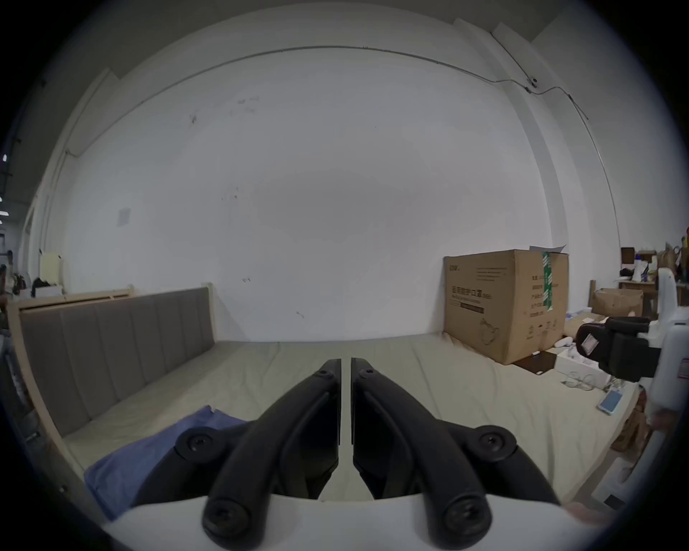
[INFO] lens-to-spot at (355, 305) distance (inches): 47.9
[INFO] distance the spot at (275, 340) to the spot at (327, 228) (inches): 30.0
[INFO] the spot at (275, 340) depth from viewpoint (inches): 46.6
